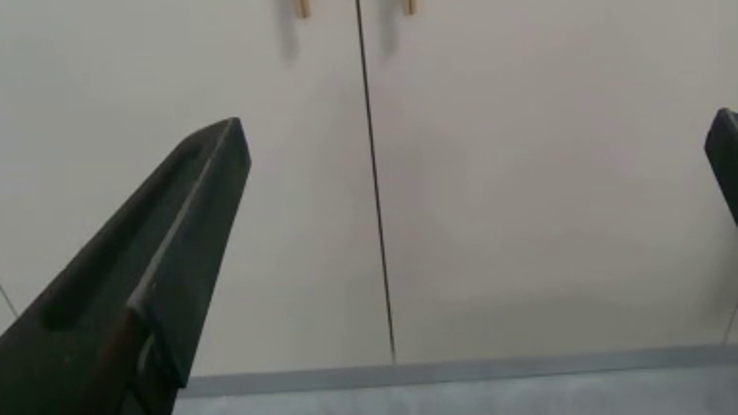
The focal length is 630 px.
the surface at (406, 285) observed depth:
0.675m.
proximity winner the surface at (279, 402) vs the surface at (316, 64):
The surface at (316, 64).
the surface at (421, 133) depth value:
0.556m.
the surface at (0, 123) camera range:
0.557m.
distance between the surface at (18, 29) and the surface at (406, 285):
0.416m.
